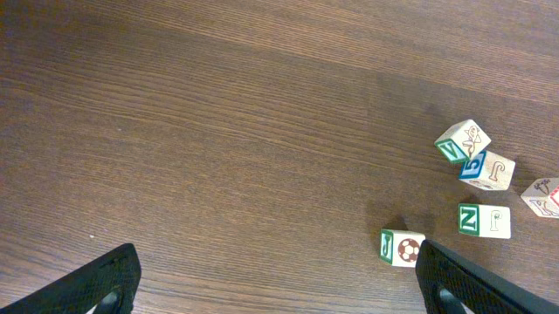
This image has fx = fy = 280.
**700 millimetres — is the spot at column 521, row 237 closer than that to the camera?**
yes

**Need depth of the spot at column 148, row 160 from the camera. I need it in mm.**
roughly 288 millimetres

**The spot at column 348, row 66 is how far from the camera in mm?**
roughly 314 millimetres

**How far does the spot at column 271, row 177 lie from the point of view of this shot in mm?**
roughly 292 millimetres

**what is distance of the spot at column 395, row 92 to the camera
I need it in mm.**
roughly 312 millimetres

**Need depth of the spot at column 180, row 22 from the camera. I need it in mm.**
roughly 311 millimetres

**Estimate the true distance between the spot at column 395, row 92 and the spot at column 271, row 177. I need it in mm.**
roughly 166 millimetres

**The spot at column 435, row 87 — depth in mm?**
roughly 316 millimetres

